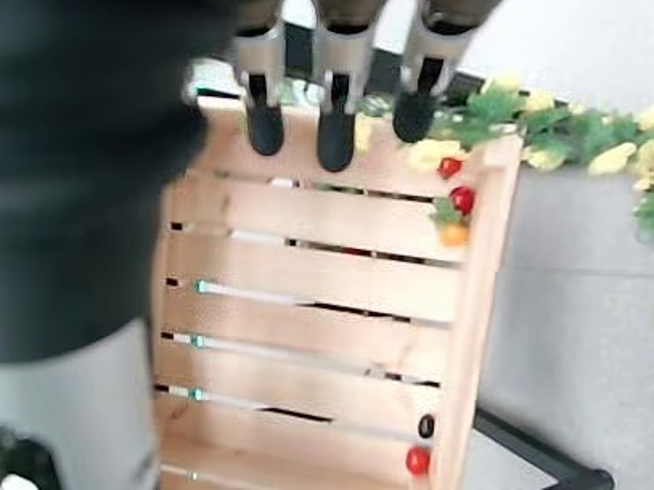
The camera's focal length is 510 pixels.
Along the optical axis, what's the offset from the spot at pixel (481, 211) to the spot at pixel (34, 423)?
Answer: -474 mm
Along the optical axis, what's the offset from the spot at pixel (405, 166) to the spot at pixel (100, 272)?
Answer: -528 mm
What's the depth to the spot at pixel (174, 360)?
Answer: 602 mm
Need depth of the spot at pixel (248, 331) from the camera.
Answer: 596 mm
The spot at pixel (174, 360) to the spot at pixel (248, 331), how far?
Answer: 101 mm
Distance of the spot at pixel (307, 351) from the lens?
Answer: 594 mm
